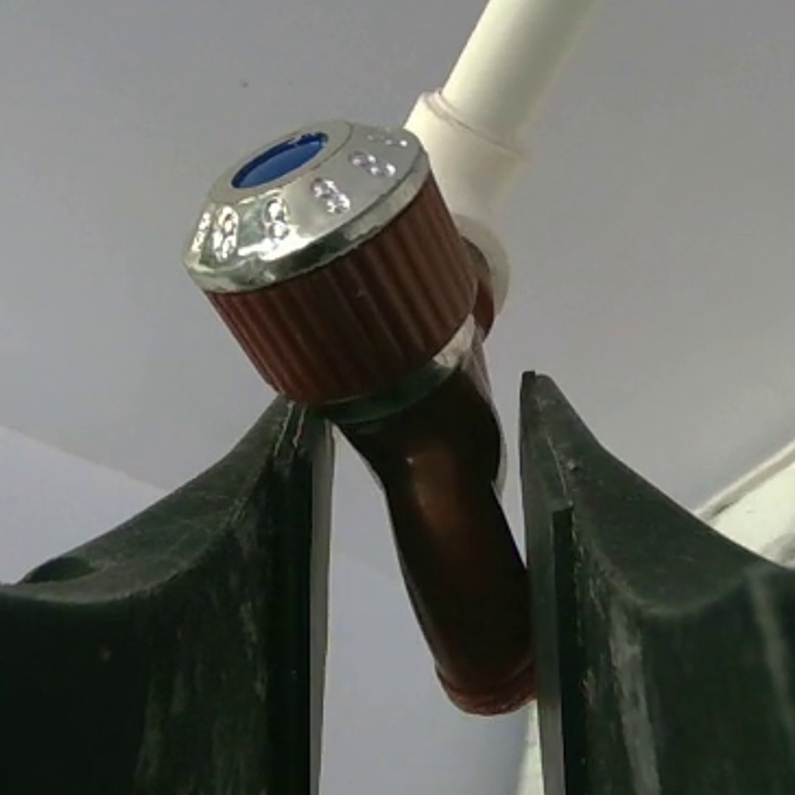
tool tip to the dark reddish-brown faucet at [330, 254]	0.051 m
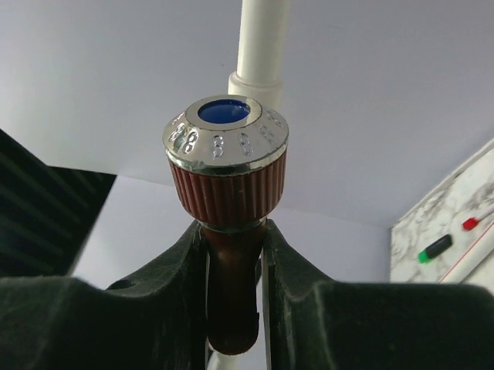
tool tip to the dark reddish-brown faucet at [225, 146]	0.075 m
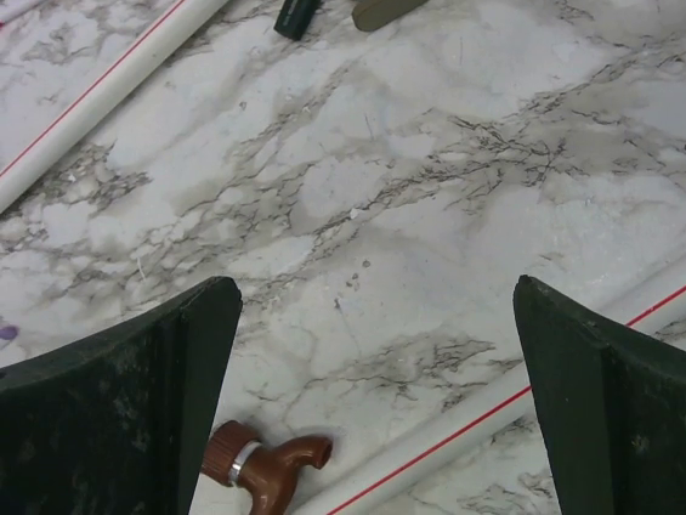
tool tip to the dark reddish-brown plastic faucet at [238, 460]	0.231 m
